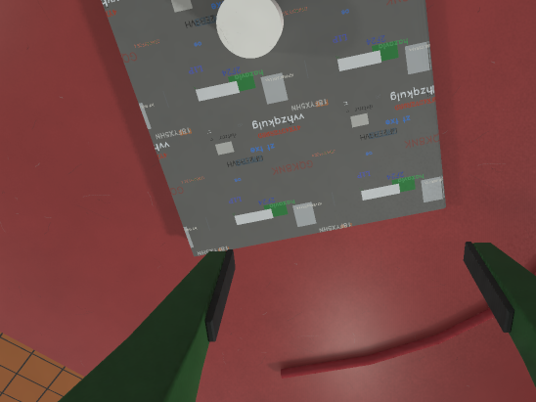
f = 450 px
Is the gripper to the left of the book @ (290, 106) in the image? no
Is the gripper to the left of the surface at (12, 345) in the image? no
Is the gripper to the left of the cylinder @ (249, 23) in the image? no
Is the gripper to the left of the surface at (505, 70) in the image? yes
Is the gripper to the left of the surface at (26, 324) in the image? no
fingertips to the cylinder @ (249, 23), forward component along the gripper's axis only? around 0.058 m
